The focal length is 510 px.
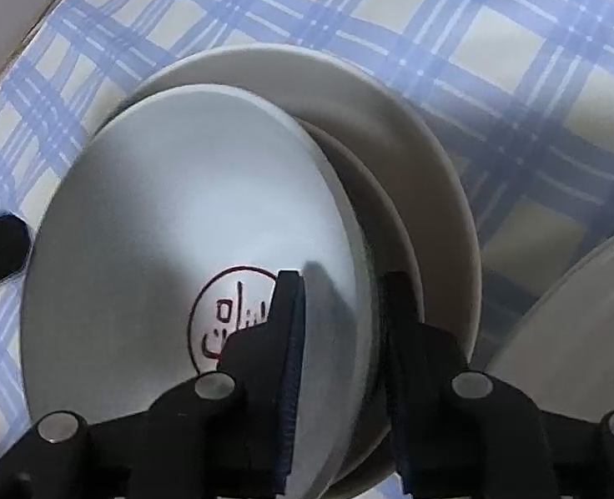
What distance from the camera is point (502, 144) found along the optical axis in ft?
0.549

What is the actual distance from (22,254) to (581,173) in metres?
0.180

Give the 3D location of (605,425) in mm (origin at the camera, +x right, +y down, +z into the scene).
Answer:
(47, 31, 70)

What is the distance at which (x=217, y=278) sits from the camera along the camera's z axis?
0.149 m

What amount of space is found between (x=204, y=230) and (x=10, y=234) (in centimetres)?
5.9

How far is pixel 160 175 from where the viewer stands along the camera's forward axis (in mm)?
138

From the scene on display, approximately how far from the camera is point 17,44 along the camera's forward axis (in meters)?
0.922

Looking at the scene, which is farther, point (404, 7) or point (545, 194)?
point (404, 7)

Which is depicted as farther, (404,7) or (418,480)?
(404,7)

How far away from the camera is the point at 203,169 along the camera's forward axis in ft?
0.441

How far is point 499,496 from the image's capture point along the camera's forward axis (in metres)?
0.060

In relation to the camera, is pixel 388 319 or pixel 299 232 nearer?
pixel 388 319

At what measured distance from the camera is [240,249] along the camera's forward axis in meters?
0.144

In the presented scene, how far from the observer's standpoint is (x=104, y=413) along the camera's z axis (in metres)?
0.145

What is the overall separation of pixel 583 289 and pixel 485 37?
0.106m

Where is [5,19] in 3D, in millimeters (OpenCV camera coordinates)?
(-646, -446, 866)

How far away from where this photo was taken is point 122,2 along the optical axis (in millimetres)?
271

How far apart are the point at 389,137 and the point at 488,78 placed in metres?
0.069

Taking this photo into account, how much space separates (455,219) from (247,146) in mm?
55

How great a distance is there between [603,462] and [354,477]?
0.234 ft

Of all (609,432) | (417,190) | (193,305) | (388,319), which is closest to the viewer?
(609,432)

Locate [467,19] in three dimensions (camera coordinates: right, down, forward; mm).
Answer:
(62, -87, 178)

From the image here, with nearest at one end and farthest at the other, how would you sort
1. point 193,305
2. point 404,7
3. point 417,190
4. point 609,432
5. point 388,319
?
point 609,432 → point 388,319 → point 417,190 → point 193,305 → point 404,7
